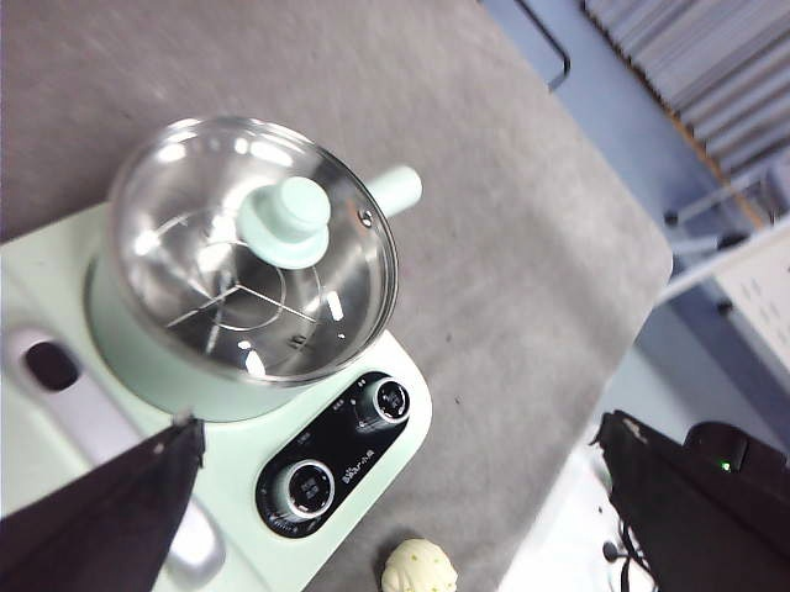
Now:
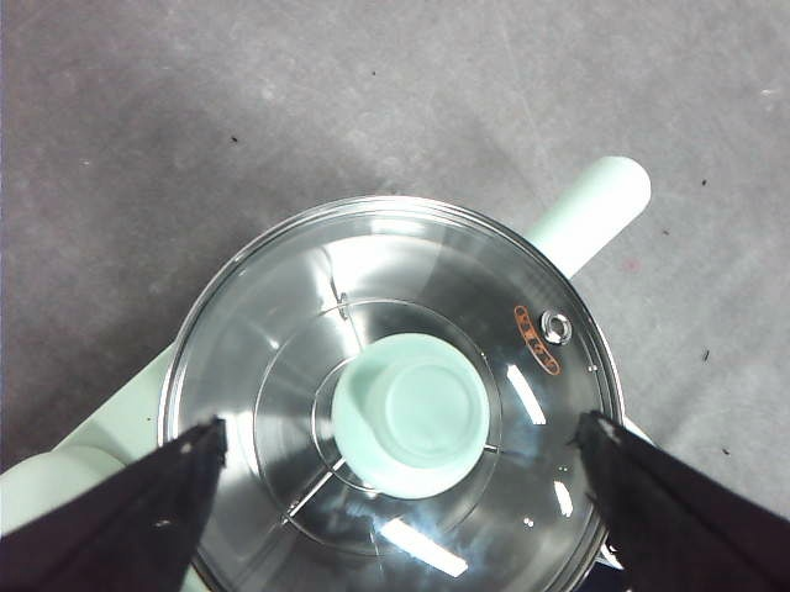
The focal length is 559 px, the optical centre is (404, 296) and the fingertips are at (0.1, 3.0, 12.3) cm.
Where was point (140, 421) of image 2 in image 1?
[35, 263]
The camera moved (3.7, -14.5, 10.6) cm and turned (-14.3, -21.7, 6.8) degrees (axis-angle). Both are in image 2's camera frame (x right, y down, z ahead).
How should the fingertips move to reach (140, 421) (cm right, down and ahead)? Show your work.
Same point in image 1: (35, 263)
Lens distortion: small
With the camera's turn undone = (35, 263) rotated by (14.3, 21.7, -6.8) degrees = (272, 161)
Shift in y = 161 - 421 = -260 px
Pixels from centre = 161 - 296 = -135 px
Depth = (focal length * move down - pixels from centre * move ahead) / shift = (559 * (-14.5) - (-135) * 10.6) / (-260) = (-8105.5 - (-1431)) / (-260) = -6674.5 / (-260) = 25.7 cm
Right of the camera = (x - centre x) * depth / focal length = (140 - 404) * 25.7 / 559 = -12.1 cm
Down from the camera = (y - centre y) * depth / focal length = (421 - 296) * 25.7 / 559 = 5.7 cm
Offset = (right, down, depth) - fingertips = (-12.1, 5.7, 25.7) - (0.1, 3.0, 12.3) = (-12.2, 2.7, 13.4) cm
Would closing now pinch that exact spot? no
